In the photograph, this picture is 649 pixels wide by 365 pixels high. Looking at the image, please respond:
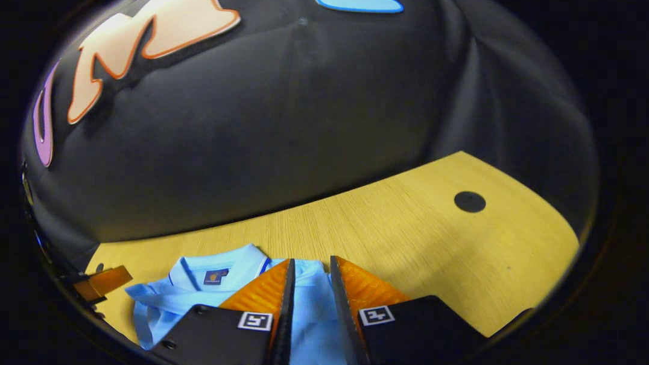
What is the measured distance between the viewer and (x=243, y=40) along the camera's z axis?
166 millimetres

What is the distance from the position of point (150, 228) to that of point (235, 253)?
228 millimetres

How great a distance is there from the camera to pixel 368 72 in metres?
0.24

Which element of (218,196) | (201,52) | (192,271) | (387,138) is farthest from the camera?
(387,138)

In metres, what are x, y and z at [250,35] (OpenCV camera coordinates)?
(-0.091, -0.215, 0.165)

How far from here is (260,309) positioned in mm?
76

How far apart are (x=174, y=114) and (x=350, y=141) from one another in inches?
10.44

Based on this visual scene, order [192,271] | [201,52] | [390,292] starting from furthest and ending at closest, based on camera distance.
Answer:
[192,271] → [201,52] → [390,292]

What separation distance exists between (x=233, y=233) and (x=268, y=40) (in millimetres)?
334

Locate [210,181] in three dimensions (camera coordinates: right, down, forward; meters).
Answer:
(-0.170, 0.000, 0.253)

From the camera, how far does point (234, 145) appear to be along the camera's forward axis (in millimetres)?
238

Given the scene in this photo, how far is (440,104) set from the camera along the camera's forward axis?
1.077 ft

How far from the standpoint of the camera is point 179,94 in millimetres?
171

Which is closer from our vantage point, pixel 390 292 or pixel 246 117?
pixel 390 292

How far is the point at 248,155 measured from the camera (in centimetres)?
25.3

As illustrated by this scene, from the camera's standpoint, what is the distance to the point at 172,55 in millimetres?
135

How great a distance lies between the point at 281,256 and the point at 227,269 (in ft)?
0.26

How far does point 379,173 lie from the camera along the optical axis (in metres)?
0.35

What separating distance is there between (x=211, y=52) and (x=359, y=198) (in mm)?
332

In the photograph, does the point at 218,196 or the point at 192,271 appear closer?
the point at 192,271

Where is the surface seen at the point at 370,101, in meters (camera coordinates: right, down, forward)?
(0.074, -0.142, 0.269)

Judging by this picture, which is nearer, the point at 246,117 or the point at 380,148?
the point at 246,117
